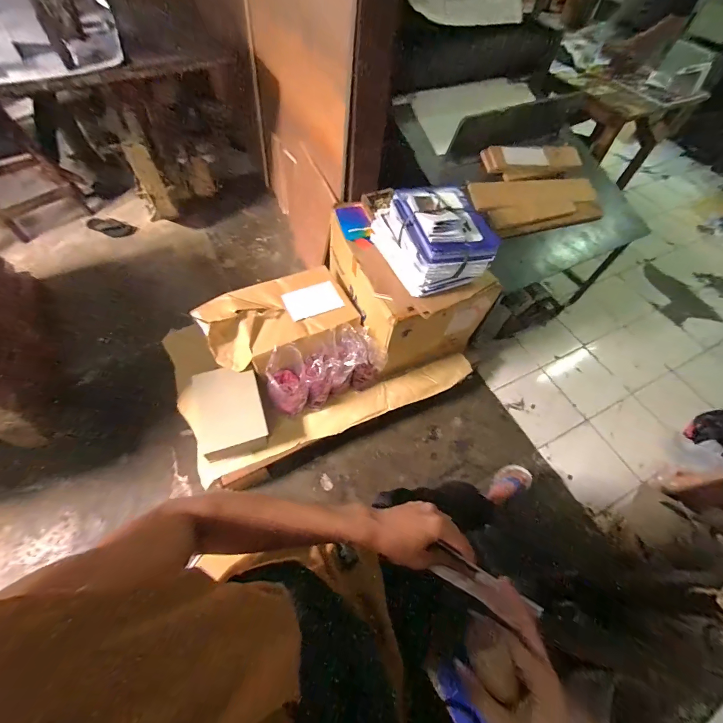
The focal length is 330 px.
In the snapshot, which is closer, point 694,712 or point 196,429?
point 694,712

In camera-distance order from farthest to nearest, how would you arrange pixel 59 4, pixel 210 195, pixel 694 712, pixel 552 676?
pixel 210 195 → pixel 59 4 → pixel 694 712 → pixel 552 676

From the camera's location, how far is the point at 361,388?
1363 millimetres

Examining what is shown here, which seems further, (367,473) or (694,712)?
(367,473)

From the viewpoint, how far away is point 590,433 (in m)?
1.486

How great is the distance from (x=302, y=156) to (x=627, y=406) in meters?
1.903

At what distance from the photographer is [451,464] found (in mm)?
1367

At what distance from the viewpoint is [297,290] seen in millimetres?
1361

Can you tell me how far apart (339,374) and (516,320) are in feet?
3.161

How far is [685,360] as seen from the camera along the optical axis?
1.747 metres

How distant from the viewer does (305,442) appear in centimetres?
122.3

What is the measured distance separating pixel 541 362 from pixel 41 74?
234.7 cm

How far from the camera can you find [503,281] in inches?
56.32

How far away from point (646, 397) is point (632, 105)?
1.489m

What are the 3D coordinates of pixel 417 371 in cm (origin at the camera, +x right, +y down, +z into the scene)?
(23.7, 4.3, 142.5)

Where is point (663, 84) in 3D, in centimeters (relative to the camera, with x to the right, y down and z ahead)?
(151.9, -139.0, 167.2)

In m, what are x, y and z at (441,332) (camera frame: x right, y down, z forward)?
(0.309, -0.110, 1.292)

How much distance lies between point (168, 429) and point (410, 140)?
173.3 centimetres

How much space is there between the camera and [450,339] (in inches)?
53.04

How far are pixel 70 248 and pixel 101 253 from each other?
0.155 metres

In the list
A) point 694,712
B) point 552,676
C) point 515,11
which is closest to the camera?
point 552,676

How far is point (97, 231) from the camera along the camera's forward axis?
2108 mm

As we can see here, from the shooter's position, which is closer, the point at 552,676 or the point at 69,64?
the point at 552,676
